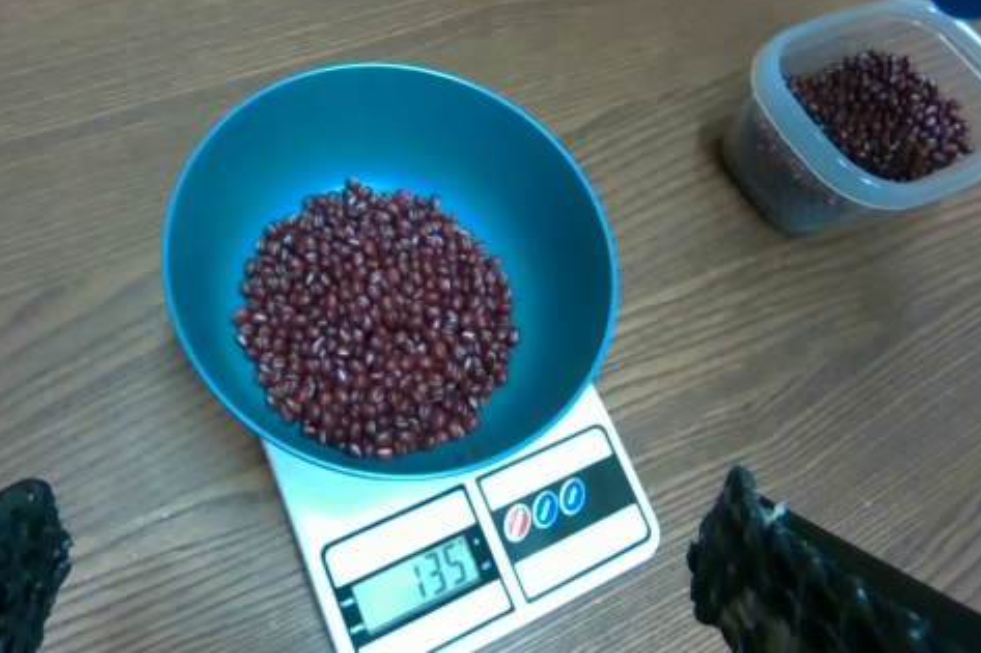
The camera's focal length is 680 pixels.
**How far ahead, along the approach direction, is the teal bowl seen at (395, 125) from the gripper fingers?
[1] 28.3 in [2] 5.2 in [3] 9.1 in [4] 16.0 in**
3

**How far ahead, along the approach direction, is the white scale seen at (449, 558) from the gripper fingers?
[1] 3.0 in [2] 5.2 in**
2

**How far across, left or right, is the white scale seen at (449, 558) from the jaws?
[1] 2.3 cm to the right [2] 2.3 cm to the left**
1

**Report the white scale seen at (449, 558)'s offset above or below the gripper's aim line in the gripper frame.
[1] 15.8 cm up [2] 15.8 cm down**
2

